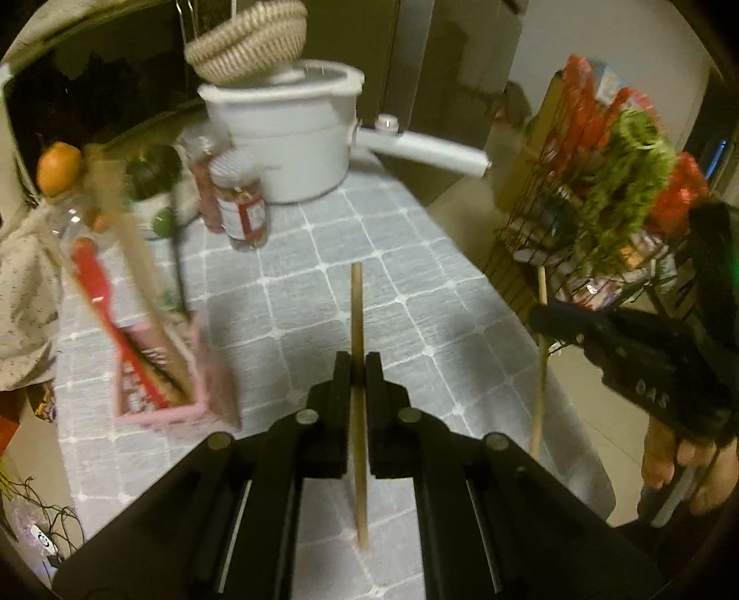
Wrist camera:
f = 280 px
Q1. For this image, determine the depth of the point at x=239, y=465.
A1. Approx. 61mm.

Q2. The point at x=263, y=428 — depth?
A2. Approx. 225mm.

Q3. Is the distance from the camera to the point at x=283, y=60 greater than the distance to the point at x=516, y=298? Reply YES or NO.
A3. NO.

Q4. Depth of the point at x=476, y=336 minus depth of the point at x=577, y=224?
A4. Approx. -58mm.

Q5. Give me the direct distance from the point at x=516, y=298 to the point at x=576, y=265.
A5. Approx. 186mm.

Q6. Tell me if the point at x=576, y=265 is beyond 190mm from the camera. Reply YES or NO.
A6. YES.

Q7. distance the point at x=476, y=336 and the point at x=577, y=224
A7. Approx. 287mm.

